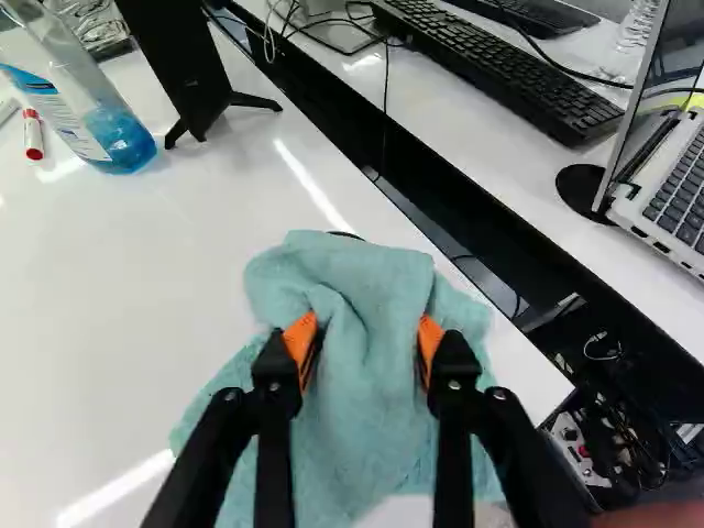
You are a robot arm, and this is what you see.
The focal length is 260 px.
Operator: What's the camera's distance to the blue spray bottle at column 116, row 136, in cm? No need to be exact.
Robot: ~27 cm
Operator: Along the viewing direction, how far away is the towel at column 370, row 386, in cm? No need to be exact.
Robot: ~16 cm
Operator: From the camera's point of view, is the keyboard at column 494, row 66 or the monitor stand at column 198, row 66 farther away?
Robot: the keyboard
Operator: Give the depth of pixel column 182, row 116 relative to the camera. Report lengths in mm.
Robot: ~246 mm
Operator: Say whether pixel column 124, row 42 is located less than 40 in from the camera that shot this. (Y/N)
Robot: Y
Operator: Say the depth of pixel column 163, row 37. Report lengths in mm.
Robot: ~203 mm
